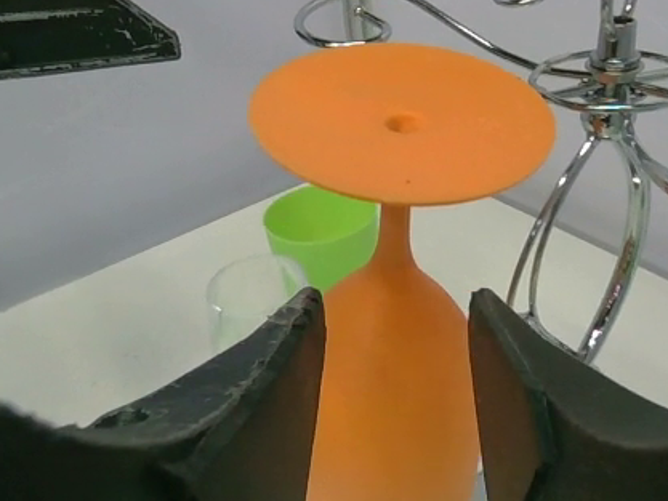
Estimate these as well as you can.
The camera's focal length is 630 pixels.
### Where along the depth axis is the point at [61, 440], counting from the camera? (in millimetres) Reply in plain English.
Approximately 44 mm.

### What is the true 3D distance from the point at [364, 176] to the point at [454, 413]? (in millimetres) Reply in plain English.
It's about 97 mm.

### Camera-to-point at [170, 397] range? (in millimetres) Reply in plain English.
Its depth is about 87 mm.

### Okay, the point at [364, 176] versus the point at [588, 292]: which one's closer to the camera? Reply in plain English.
The point at [364, 176], I think.

### Could you check if the point at [454, 413] is closer to the camera than 100 mm?
no

### Farther one, the point at [508, 348] or the point at [367, 320]? Reply in plain English.
The more distant is the point at [367, 320].

